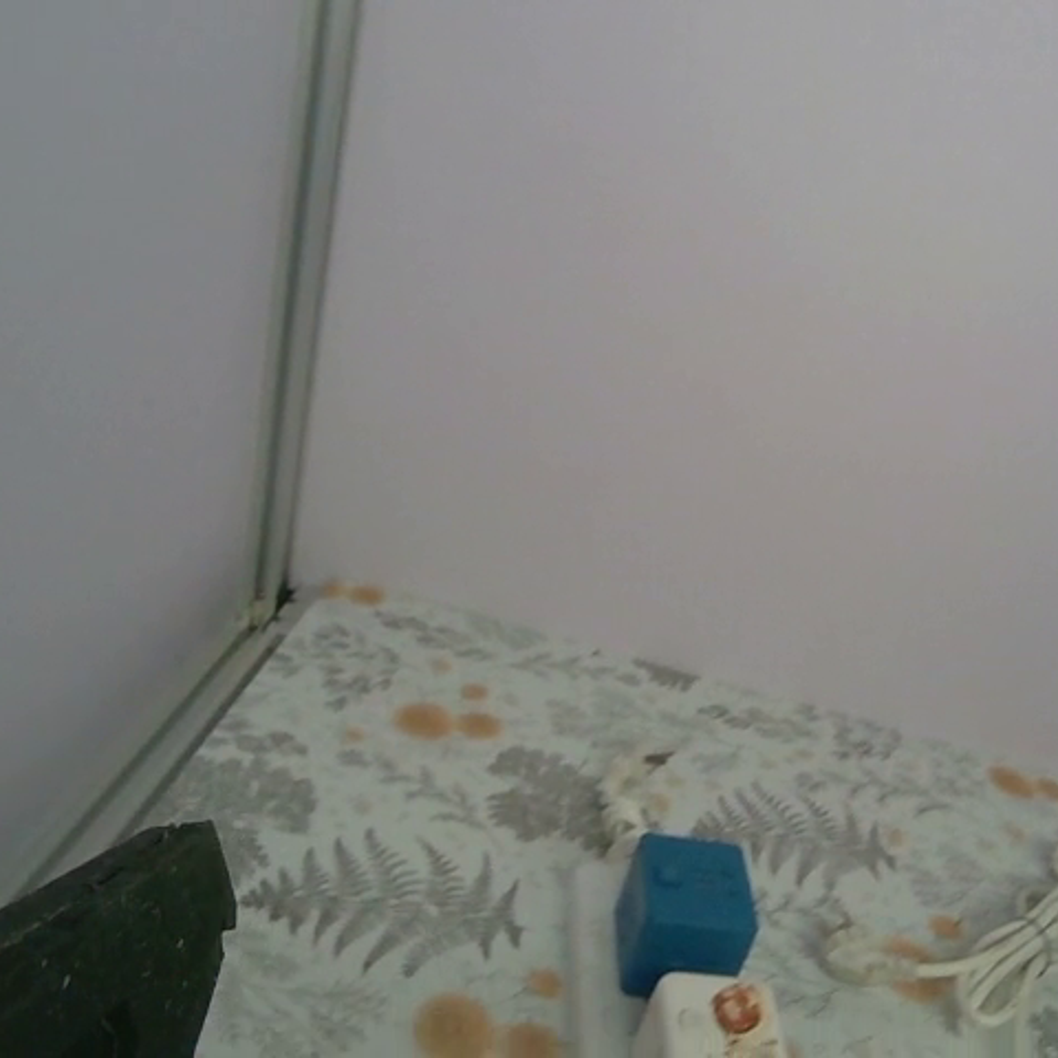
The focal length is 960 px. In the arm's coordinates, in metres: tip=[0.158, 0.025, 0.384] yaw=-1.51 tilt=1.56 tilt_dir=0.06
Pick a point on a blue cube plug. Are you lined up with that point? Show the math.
Blue cube plug: pixel (684, 909)
Spot straight below the gripper: below the image
Gap right in the image ≈ 0.095 m
Gap up in the image ≈ 0.278 m
Image right, in the arm's axes = (cos(yaw), sin(yaw)) = (cos(-1.51), sin(-1.51)) = (0.061, -0.998)
Image up, in the arm's axes = (-sin(yaw), cos(yaw)) = (0.998, 0.061)
Move = gap right · image right + gap up · image up = 0.095 · (0.061, -0.998) + 0.278 · (0.998, 0.061) = (0.283, -0.078) m
Goal = tip + move = (0.158, 0.025) + (0.283, -0.078) = (0.441, -0.053) m
Length of the move = √(0.283² + (-0.078)²) = 0.294 m
Lined up (within 0.02 m)? 0.294 ≥ 0.02, so no
